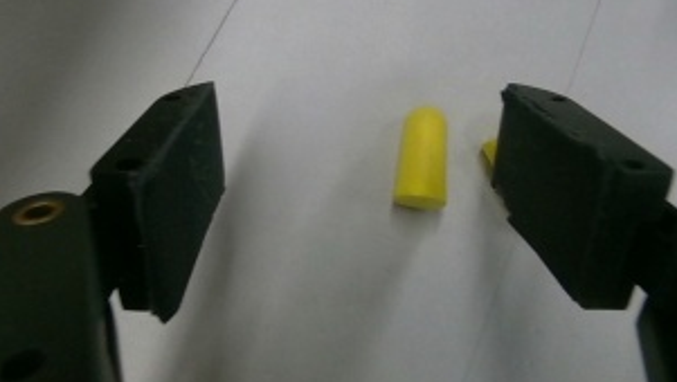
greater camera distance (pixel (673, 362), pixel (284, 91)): pixel (284, 91)
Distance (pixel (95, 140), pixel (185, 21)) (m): 0.038
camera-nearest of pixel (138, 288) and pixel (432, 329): pixel (138, 288)
